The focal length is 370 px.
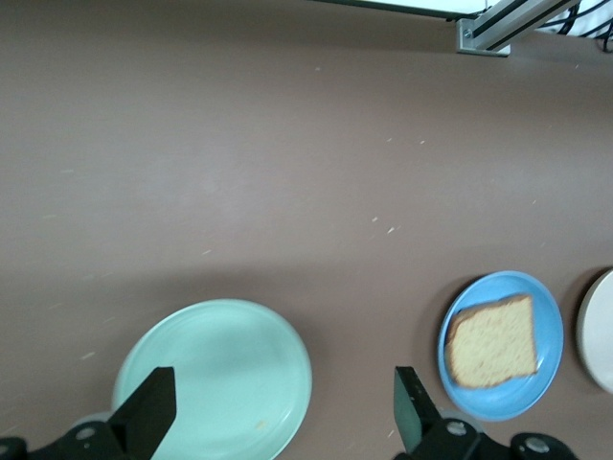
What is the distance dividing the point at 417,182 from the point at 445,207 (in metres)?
0.054

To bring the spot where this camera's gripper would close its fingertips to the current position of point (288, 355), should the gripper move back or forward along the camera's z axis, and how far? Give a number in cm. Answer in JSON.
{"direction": "forward", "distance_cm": 26.0}

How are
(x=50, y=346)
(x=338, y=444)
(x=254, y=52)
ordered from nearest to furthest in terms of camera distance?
(x=50, y=346), (x=254, y=52), (x=338, y=444)

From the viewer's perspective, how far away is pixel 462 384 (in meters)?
0.488

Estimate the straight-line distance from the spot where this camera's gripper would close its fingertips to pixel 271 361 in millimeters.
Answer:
275

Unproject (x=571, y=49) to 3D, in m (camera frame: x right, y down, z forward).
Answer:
(0.384, -0.271, 0.541)

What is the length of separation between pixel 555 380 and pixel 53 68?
0.752 meters

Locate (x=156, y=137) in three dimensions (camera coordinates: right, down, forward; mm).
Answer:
(-163, -103, 393)

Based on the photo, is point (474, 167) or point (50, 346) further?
point (474, 167)

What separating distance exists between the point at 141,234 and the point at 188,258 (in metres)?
0.054

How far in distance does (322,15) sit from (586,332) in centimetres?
57.4

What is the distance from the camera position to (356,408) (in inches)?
18.27

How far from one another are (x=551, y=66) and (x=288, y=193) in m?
0.432

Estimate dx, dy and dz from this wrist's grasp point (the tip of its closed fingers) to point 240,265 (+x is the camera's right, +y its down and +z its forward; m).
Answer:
(-0.067, -0.026, 0.256)

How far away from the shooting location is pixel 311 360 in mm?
447

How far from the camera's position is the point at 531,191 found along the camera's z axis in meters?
0.529

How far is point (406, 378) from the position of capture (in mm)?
136

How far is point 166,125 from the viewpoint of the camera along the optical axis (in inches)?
15.57

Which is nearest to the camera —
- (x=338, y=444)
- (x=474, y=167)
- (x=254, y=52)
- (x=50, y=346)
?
(x=50, y=346)

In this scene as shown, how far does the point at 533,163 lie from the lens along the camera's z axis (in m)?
0.528

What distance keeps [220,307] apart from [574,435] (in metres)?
0.572

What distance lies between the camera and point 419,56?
476 millimetres

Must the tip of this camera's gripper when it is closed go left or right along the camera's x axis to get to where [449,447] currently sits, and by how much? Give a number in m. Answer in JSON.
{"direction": "right", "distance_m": 0.047}

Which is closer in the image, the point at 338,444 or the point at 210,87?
the point at 210,87

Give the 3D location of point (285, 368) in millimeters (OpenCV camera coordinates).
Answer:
(-27, 154, 426)

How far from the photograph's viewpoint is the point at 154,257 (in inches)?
15.56
